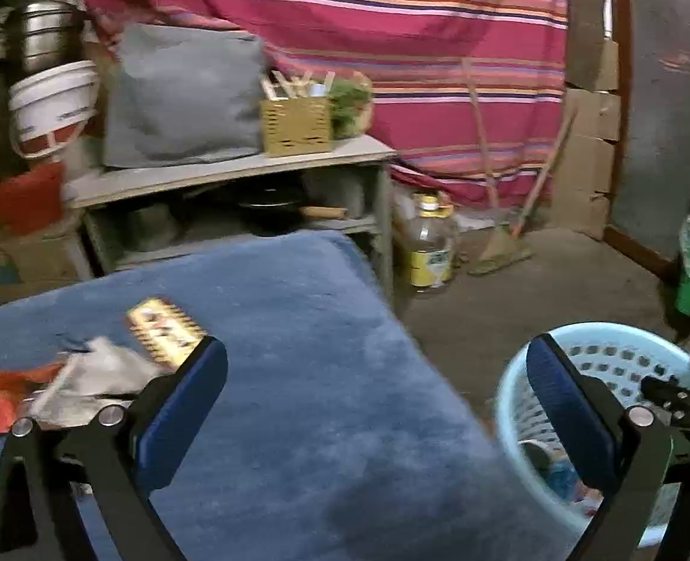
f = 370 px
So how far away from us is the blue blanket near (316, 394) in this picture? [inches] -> Roughly 11.8 inches.
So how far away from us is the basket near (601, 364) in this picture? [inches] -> Roughly 13.2 inches.
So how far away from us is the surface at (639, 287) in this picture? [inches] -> Roughly 44.5 inches.
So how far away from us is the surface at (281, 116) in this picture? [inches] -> Roughly 29.4 inches.
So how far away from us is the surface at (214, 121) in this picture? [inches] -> Roughly 29.4 inches.
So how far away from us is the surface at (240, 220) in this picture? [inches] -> Roughly 38.4 inches.
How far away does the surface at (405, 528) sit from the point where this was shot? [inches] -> 7.6 inches.
